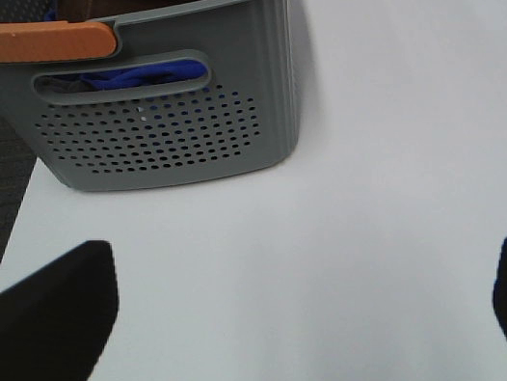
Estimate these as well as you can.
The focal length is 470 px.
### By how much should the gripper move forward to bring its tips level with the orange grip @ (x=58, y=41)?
20.2 centimetres

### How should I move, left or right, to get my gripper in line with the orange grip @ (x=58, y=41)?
left

